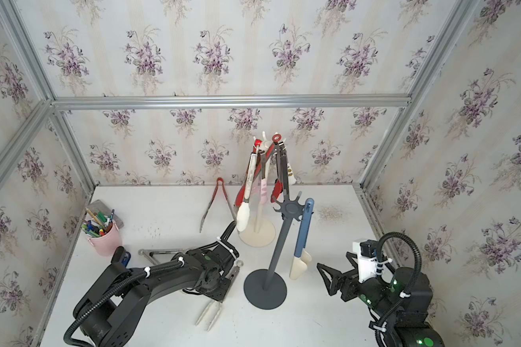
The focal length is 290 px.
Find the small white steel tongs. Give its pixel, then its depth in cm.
(291, 181), 87.4 cm
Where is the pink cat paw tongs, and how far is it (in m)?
(262, 171), 0.774 m
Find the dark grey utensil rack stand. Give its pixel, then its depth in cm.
(265, 289), 92.7 cm
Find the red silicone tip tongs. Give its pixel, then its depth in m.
(277, 187), 0.890 m
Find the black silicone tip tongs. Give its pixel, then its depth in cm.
(281, 155), 77.2 cm
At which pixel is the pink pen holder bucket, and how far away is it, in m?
(105, 245), 0.946 m
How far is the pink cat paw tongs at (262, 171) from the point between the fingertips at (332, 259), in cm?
29.0
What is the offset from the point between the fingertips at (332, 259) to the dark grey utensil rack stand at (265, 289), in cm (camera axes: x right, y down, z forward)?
-14.1, 12.8, 19.5
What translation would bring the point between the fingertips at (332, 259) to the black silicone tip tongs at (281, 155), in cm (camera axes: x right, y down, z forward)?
-12.2, -27.1, 4.1
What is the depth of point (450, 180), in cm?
85.3
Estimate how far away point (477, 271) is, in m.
0.77
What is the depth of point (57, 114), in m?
0.97
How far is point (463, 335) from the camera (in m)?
0.80
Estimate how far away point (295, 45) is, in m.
0.88
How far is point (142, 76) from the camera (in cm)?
93.2
